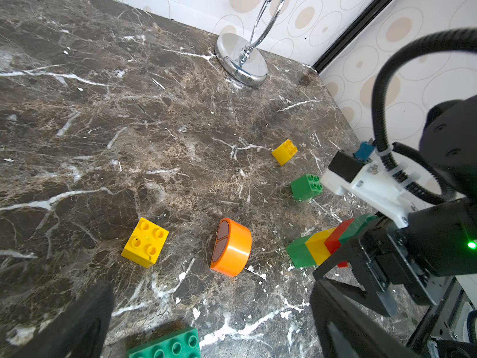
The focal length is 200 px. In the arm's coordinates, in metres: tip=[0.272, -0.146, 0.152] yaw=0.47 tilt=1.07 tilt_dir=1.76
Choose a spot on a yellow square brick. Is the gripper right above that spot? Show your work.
Yellow square brick: at (145, 242)
Going straight down, the gripper lands at: (148, 300)
Gap right in the image ≈ -0.017 m
Gap up in the image ≈ 0.043 m
Image right, in the arm's axes = (cos(yaw), sin(yaw)) = (cos(0.47), sin(0.47)) = (0.892, 0.453)
Image up, in the arm's axes = (-sin(yaw), cos(yaw)) = (-0.453, 0.892)
Move = gap right * image right + gap up * image up = -0.017 * (0.892, 0.453) + 0.043 * (-0.453, 0.892) = (-0.035, 0.031) m
New position = tip + move = (0.272, -0.146) + (-0.035, 0.031) = (0.237, -0.115) m
Distance to move = sqrt((-0.035)^2 + 0.031^2) = 0.047 m
Lined up (within 0.02 m)? 0.047 >= 0.02, so no
